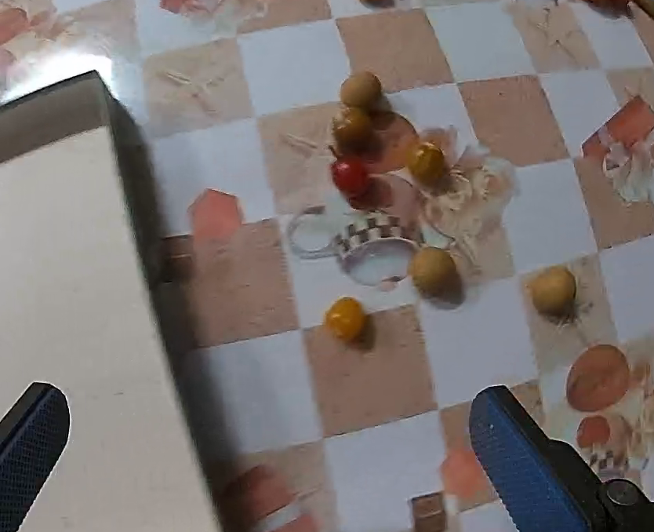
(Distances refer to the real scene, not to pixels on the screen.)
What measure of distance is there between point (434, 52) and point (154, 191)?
200 millimetres

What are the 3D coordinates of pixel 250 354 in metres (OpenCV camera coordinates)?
(-0.041, 0.048, 0.257)

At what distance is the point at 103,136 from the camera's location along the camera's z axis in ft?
0.88

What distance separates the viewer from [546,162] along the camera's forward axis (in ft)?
0.94

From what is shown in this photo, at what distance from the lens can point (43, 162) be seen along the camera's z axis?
262mm

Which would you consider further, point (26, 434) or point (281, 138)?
point (281, 138)

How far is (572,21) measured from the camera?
1.013ft

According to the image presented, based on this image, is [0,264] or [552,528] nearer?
[552,528]

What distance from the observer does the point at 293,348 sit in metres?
0.26

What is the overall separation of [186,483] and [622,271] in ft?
0.97

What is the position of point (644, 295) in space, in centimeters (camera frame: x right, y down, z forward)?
(21.6, 2.2, 27.7)

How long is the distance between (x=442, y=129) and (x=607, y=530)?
25.6cm

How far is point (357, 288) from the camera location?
0.873 ft

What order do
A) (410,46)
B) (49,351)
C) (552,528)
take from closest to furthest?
(552,528) → (49,351) → (410,46)

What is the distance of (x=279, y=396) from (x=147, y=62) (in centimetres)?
22.4

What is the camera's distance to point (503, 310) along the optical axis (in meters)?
0.27

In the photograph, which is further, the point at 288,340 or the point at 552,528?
the point at 288,340

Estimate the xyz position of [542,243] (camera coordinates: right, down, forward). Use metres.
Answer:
(0.133, -0.013, 0.277)

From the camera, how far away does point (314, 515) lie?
243 mm

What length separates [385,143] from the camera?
11.04 inches

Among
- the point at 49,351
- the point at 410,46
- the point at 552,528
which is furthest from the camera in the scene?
the point at 410,46

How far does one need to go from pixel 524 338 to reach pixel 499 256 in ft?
0.17

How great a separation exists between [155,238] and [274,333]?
87 millimetres
